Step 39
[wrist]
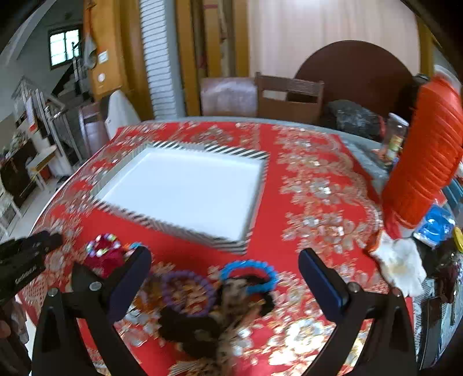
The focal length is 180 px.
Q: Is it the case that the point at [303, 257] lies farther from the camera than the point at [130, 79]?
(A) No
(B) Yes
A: (A)
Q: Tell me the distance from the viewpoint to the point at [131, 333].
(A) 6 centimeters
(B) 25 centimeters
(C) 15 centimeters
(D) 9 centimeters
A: (C)
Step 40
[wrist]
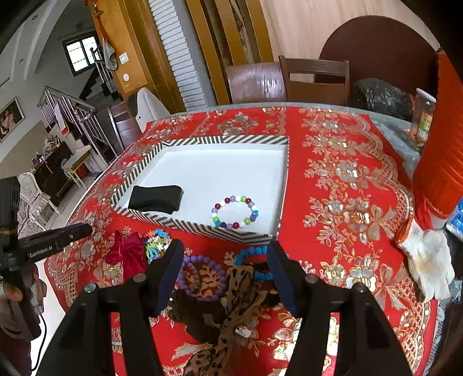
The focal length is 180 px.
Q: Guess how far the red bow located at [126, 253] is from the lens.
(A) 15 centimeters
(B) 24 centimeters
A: (B)
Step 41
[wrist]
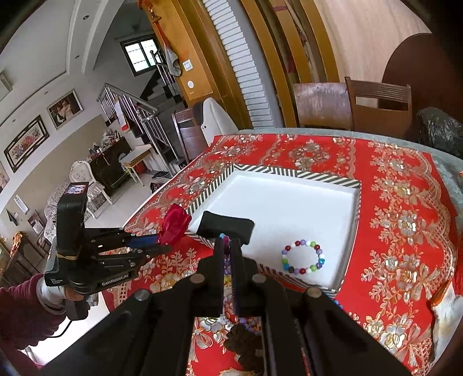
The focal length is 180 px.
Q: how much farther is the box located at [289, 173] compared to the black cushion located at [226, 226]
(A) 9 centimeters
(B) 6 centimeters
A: (B)
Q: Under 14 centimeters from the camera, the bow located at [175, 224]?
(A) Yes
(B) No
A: (B)
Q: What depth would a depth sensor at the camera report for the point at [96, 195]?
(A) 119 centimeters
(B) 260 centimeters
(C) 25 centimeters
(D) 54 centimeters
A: (B)
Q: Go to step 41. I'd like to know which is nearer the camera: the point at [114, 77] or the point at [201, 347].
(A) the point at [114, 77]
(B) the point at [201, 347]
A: (B)
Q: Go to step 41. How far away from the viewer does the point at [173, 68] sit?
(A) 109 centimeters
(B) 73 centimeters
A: (A)
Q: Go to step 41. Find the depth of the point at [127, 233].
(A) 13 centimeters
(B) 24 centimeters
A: (B)
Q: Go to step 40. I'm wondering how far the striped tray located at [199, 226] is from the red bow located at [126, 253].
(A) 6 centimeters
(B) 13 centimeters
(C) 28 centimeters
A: (B)
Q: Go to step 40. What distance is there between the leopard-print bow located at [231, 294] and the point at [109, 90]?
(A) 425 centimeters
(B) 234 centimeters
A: (A)
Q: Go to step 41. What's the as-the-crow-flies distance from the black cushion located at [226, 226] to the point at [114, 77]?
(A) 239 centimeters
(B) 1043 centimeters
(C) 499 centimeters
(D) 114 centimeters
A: (C)
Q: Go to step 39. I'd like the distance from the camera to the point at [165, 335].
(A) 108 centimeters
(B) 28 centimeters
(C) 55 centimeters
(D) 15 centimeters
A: (D)
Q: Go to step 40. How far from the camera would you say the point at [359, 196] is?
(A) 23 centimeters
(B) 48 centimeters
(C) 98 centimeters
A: (A)
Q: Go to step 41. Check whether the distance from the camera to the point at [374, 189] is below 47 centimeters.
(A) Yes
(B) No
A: (A)
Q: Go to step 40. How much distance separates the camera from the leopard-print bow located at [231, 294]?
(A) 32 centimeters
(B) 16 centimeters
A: (B)
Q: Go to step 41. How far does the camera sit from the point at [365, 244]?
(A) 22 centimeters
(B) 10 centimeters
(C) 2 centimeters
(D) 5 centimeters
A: (A)
